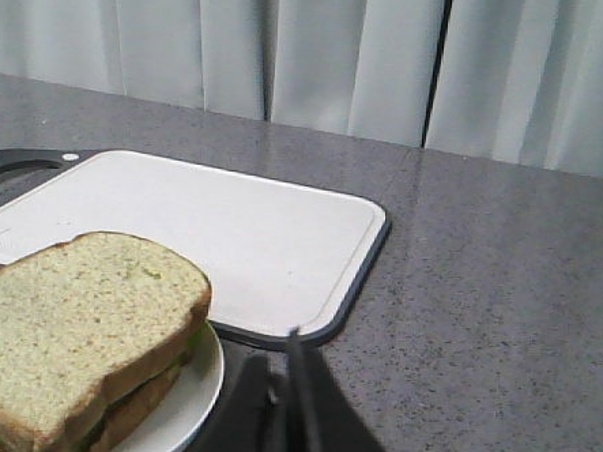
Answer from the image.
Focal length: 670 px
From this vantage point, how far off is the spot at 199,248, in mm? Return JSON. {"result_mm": 519}
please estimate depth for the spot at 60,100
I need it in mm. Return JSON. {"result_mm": 839}
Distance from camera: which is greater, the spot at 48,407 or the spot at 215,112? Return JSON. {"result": "spot at 215,112"}
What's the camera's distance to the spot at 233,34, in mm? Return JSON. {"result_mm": 793}
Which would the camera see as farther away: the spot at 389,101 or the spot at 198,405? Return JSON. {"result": "spot at 389,101"}
